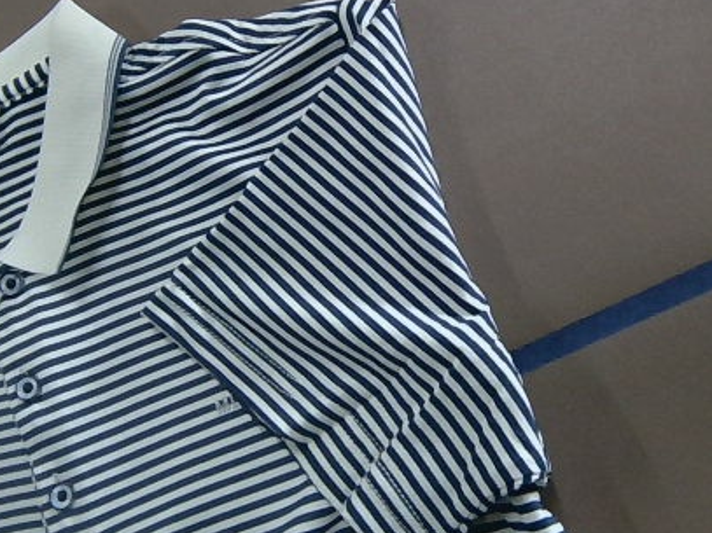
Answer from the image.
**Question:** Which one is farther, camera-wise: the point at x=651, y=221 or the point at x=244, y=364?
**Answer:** The point at x=244, y=364

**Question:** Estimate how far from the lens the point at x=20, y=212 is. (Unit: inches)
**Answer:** 15.7 inches

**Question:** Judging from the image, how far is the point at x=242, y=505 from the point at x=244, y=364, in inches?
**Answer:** 2.2 inches

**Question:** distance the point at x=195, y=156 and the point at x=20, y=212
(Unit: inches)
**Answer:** 4.0 inches

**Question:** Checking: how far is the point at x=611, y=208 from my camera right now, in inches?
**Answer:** 12.0 inches

